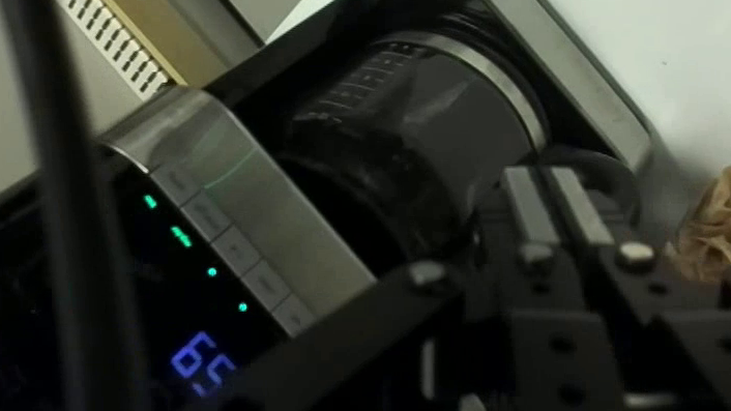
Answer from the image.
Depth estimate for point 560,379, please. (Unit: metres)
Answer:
I'd say 0.092 metres.
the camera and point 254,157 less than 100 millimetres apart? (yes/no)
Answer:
No
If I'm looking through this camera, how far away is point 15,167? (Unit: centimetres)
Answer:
Roughly 61.9 centimetres from the viewpoint.
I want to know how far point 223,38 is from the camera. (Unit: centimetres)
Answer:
It's 73.4 centimetres away.
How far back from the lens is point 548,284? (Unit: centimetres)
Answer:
Estimated at 12.3 centimetres.
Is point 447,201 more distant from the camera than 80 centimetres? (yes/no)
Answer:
No
